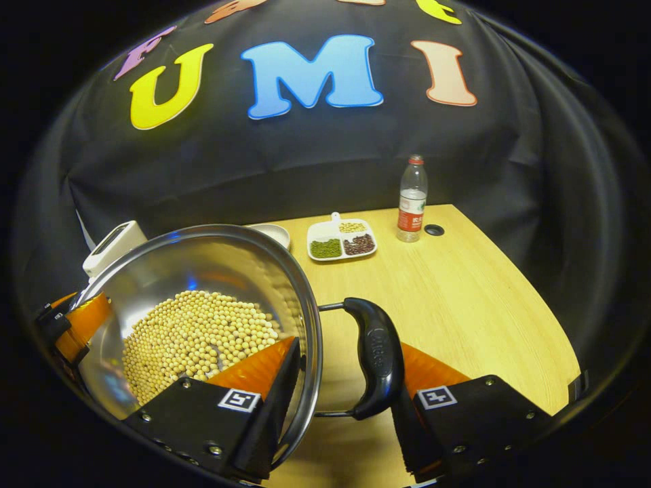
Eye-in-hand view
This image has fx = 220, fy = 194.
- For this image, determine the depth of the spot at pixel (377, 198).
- It's roughly 60.0 centimetres from the lens.
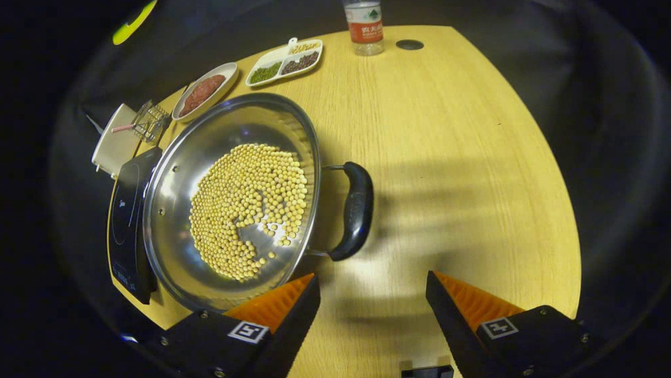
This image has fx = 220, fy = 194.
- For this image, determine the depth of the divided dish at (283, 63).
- It's roughly 35.9 centimetres from the lens.
